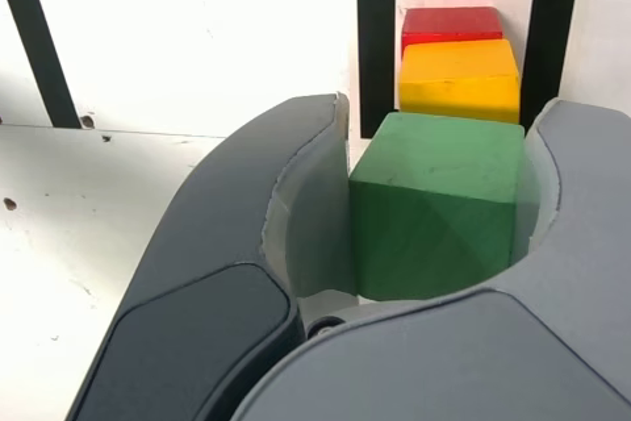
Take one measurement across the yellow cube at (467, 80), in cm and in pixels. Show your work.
Actual size ≈ 3.9 cm
Edges: (398, 80), (518, 80)
Apparent size = 518 - 398 = 120 px
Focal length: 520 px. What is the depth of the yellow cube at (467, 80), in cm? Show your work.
Distance = focal length · actual size / apparent size = 520 · 3.9 / 120 = 16.9 cm
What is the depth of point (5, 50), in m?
0.290
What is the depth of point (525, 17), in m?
0.234
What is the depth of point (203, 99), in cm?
28.3
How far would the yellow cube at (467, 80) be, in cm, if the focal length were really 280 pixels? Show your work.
Distance = focal length · actual size / apparent size = 280 · 3.9 / 120 = 9.1 cm
